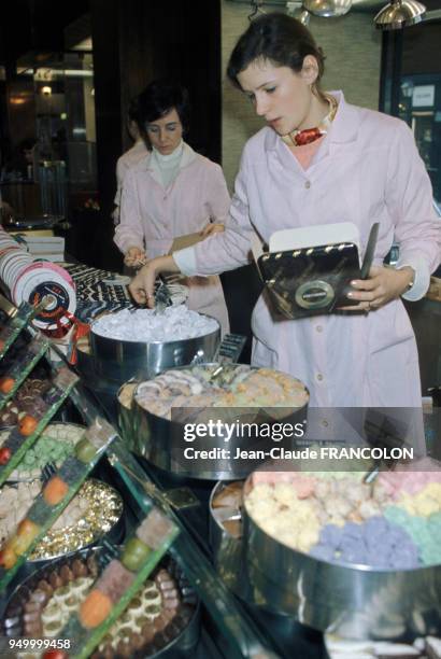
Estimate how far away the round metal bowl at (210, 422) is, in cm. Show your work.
Edges: (132, 419), (307, 419)
Physical span ≈ 36.5 cm
Apparent span = 307 - 132 = 175 px
Focal length ≈ 650 px
Depth = focal length · physical span / apparent span = 650 · 36.5 / 175 = 135.6 cm
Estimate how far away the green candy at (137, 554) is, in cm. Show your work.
Edges: (144, 543), (124, 566)
Physical span ≈ 4.5 cm
Apparent span = √((144 - 124)² + (566 - 543)²) = 30 px
Depth = focal length · physical span / apparent span = 650 · 4.5 / 30 = 97.5 cm
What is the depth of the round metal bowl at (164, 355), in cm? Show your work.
Edges: (90, 358), (214, 356)
Physical span ≈ 36.0 cm
Apparent span = √((214 - 90)² + (358 - 356)²) = 124 px
Depth = focal length · physical span / apparent span = 650 · 36.0 / 124 = 188.7 cm
